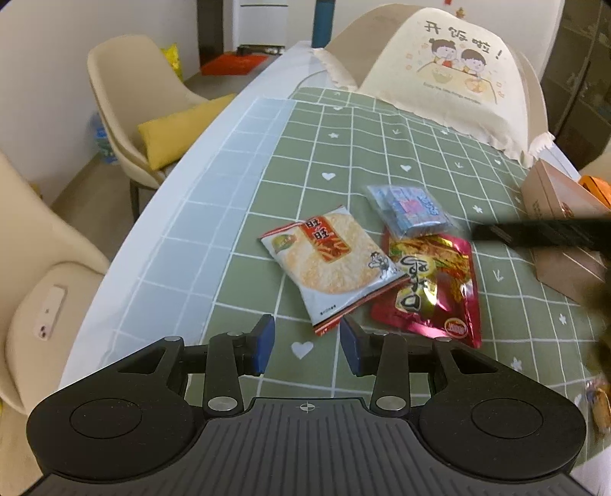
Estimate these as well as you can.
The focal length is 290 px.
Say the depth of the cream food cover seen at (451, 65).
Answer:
Roughly 41.3 centimetres.
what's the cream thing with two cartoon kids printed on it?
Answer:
a fabric cover
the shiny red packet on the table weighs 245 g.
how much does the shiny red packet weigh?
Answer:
the shiny red packet weighs 245 g.
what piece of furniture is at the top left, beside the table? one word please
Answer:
chair
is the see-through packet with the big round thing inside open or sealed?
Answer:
it looks sealed.
